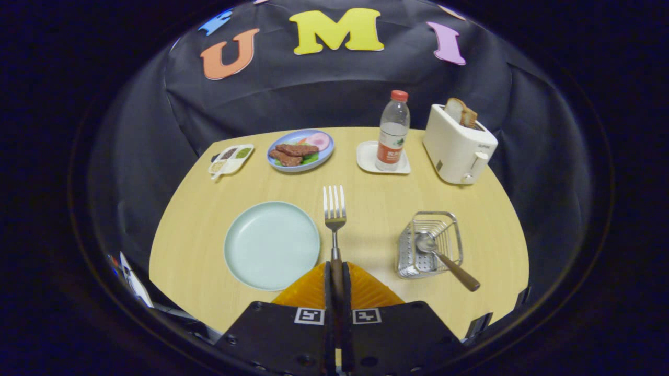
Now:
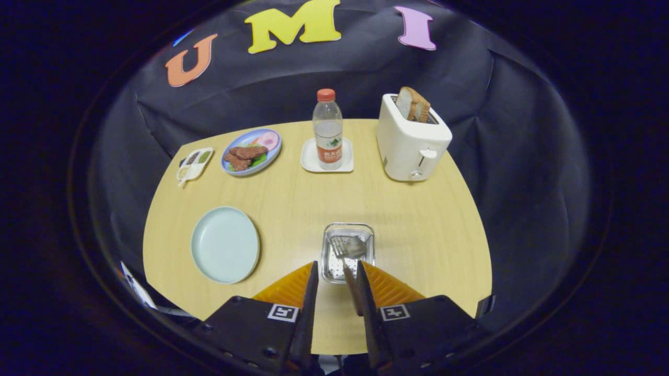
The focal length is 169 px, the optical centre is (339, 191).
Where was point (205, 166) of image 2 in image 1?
[244, 162]
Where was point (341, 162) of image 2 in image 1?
[398, 164]
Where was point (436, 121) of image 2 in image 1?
[481, 129]
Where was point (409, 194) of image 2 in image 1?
[461, 197]
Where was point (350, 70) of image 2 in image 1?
[394, 80]
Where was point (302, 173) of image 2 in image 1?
[359, 173]
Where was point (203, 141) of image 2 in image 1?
[239, 139]
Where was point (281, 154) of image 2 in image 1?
[335, 154]
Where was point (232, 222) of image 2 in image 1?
[283, 218]
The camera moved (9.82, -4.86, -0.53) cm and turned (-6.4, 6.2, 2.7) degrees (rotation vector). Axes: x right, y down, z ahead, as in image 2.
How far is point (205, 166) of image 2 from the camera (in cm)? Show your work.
In image 1: (244, 162)
Lens distortion: too large to triangulate
Depth ≈ 45.4 cm
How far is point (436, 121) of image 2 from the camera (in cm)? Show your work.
In image 1: (481, 129)
Lens distortion: too large to triangulate
Depth ≈ 28.8 cm
